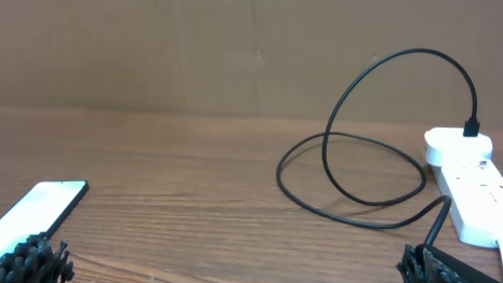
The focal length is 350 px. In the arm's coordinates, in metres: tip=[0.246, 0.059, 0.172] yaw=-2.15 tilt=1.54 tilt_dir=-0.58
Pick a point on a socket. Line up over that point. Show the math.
Socket: pixel (481, 192)
Spot straight below the gripper: below the image
Offset right in the image: about 0.242 m
Offset up in the image: about 0.230 m
Image right, in the arm's axes = (cos(yaw), sin(yaw)) = (cos(-2.15), sin(-2.15)) = (-0.547, -0.837)
Image up, in the arm's axes = (-sin(yaw), cos(yaw)) = (0.837, -0.547)
Move = offset right * image right + offset up * image up = 0.242 * (-0.547, -0.837) + 0.230 * (0.837, -0.547) = (0.060, -0.328) m
Target = tip + move = (0.246, 0.059) + (0.060, -0.328) = (0.306, -0.269) m
Length of the move = sqrt(0.060^2 + (-0.328)^2) = 0.333 m
Lined up before moving (within 0.02 m)? 0.333 >= 0.02, so no
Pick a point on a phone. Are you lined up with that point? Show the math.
Phone: pixel (22, 226)
Spot straight below the gripper: below the image
Offset right in the image: about -0.263 m
Offset up in the image: about 0.237 m
Image right, in the arm's axes = (cos(yaw), sin(yaw)) = (cos(-2.15), sin(-2.15)) = (-0.547, -0.837)
Image up, in the arm's axes = (-sin(yaw), cos(yaw)) = (0.837, -0.547)
Move = offset right * image right + offset up * image up = -0.263 * (-0.547, -0.837) + 0.237 * (0.837, -0.547) = (0.342, 0.090) m
Target = tip + move = (0.246, 0.059) + (0.342, 0.090) = (0.588, 0.149) m
Length of the move = sqrt(0.342^2 + 0.090^2) = 0.354 m
Lined up (within 0.02 m)? 0.354 >= 0.02, so no
